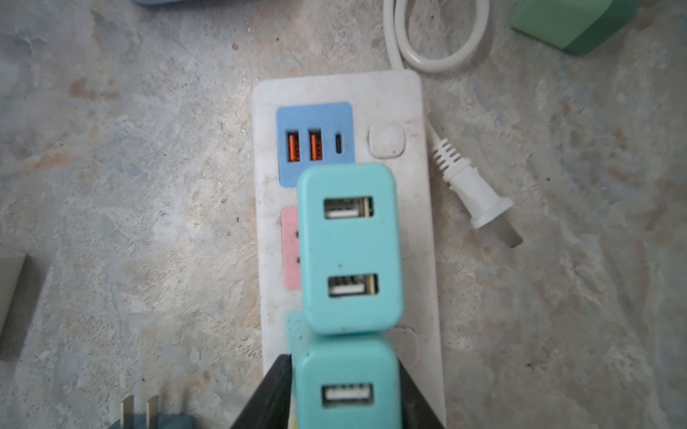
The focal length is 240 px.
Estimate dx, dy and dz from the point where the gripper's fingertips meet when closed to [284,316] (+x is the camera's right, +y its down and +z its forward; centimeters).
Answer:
(-2.3, -1.2, 1.7)

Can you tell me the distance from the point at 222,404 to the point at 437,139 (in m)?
0.189

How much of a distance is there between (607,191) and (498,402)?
0.133 metres

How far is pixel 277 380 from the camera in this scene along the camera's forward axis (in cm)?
7.7

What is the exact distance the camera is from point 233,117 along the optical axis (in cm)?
14.8

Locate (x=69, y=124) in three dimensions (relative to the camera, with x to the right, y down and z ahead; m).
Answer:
(-0.161, -0.059, 0.147)

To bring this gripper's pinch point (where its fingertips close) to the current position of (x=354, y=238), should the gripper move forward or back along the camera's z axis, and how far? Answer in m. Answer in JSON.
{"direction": "back", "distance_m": 0.030}

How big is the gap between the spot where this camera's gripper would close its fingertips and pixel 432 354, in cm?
5.2

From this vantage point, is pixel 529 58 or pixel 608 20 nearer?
pixel 608 20

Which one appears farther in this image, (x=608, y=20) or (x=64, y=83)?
(x=64, y=83)

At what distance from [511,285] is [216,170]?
189 mm

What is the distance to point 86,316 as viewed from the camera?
14.3cm

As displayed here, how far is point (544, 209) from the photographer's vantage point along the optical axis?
0.470 feet

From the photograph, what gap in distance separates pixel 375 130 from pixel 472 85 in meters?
0.080

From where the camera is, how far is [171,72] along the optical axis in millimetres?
149

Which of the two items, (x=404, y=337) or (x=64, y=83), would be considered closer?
(x=404, y=337)

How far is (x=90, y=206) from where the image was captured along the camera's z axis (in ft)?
0.477

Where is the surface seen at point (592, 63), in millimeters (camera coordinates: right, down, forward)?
(157, -93, 146)

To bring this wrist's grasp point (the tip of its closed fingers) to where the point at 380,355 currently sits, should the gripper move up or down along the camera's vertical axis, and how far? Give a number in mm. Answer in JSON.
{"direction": "up", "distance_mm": 17}

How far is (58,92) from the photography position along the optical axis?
0.485 ft

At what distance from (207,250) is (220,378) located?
7.1 cm

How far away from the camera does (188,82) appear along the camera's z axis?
0.488ft

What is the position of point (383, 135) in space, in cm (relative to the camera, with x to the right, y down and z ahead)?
(2.4, -4.2, 11.8)

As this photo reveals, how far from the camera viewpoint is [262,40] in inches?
5.90

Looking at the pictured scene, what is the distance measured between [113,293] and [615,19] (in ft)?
1.006
